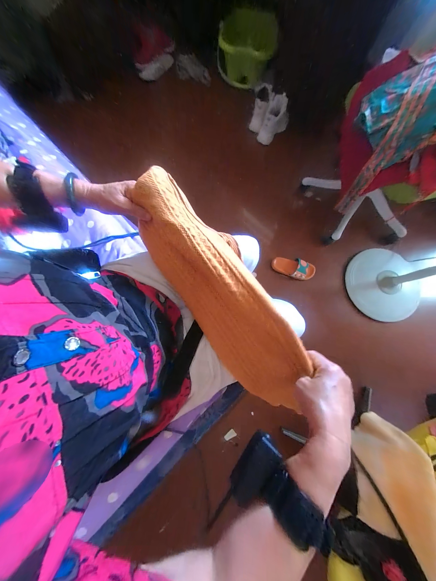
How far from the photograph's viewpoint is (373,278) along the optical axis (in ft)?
3.200

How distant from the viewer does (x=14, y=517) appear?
0.111 m

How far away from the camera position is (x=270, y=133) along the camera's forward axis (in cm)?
113.0

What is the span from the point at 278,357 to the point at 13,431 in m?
0.319

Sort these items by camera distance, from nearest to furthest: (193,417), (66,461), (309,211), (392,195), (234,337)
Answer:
(66,461) → (234,337) → (193,417) → (392,195) → (309,211)

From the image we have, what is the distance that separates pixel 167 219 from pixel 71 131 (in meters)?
1.400

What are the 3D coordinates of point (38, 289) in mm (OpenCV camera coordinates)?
(-179, -1, 190)

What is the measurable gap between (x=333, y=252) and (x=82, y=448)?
1247 mm

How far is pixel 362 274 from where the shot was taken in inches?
39.42

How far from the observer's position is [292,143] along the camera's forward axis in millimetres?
1134

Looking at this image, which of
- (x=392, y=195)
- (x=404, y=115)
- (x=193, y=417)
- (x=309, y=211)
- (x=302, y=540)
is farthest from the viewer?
(x=309, y=211)

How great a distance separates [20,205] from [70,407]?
346mm

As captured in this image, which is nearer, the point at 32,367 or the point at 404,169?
the point at 32,367

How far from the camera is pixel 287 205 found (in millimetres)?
1219

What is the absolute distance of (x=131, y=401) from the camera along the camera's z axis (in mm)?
222

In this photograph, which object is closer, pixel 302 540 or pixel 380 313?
pixel 302 540

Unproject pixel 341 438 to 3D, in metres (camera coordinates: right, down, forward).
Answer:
(0.138, 0.166, 0.212)

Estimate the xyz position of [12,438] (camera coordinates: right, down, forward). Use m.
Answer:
(-0.134, 0.097, 0.124)

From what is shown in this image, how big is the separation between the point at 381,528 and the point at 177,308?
0.617 metres

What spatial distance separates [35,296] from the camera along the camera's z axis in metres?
0.182

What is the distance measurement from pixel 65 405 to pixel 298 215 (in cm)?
132.5

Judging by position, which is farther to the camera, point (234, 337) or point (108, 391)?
point (234, 337)

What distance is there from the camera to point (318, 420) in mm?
223
